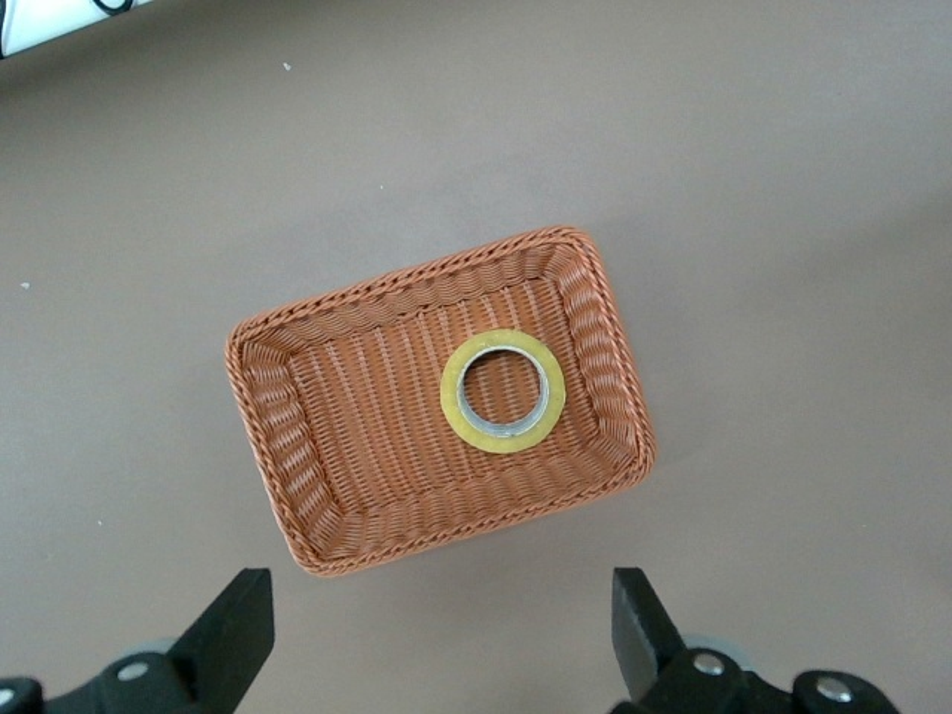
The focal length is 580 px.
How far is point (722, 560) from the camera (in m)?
0.580
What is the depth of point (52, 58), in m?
0.547
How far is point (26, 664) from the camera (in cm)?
57.3
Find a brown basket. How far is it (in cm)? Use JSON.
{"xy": [372, 479], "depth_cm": 56.8}
